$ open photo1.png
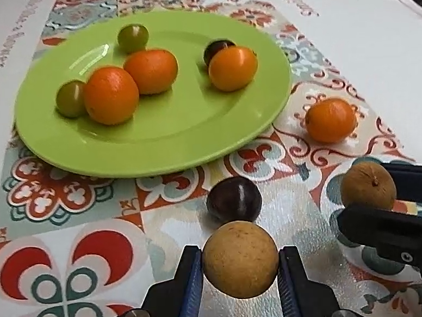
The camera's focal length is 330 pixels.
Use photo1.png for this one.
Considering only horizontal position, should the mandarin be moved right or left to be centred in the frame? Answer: right
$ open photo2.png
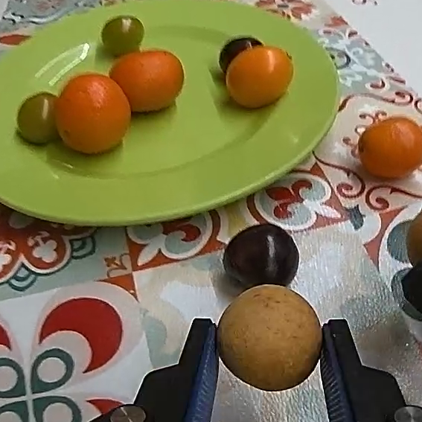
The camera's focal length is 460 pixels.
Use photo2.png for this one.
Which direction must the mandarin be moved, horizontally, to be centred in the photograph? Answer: right
